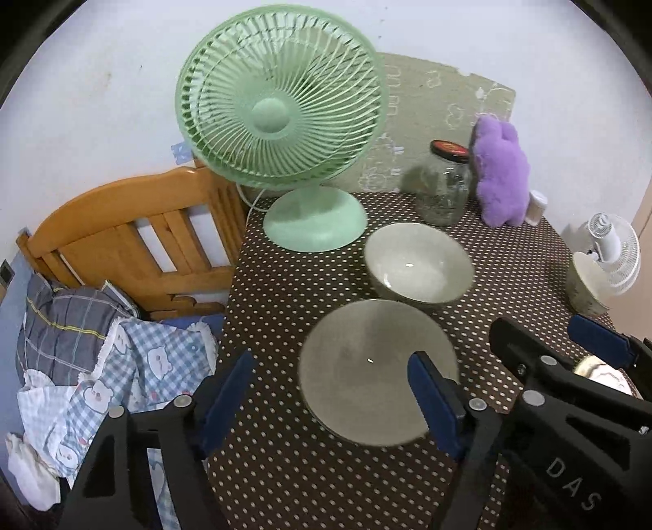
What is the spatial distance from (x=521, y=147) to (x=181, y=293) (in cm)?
99.3

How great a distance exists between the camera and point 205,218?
1.582 feet

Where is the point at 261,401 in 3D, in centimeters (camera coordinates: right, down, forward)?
(-6.8, 11.9, 22.9)

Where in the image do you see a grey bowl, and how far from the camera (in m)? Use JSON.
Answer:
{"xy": [367, 367], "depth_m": 0.218}

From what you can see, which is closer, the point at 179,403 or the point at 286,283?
the point at 179,403

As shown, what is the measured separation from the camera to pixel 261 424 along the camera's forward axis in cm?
21.3

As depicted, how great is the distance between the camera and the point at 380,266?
281 mm

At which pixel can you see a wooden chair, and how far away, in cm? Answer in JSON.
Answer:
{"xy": [122, 237], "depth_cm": 45.8}

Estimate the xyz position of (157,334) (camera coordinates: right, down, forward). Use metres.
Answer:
(-0.464, 0.136, 0.555)

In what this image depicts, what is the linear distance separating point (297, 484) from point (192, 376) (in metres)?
0.453

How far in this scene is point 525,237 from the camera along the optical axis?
39.9cm

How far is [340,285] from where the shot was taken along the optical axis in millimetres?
324

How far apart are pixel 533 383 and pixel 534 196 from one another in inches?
21.78

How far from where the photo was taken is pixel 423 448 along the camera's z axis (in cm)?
19.2

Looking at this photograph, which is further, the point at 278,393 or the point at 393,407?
the point at 278,393

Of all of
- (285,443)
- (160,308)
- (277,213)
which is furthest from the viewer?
(160,308)

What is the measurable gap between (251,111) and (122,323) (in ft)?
2.098

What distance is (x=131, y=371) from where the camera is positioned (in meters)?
0.434

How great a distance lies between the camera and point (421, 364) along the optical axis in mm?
99
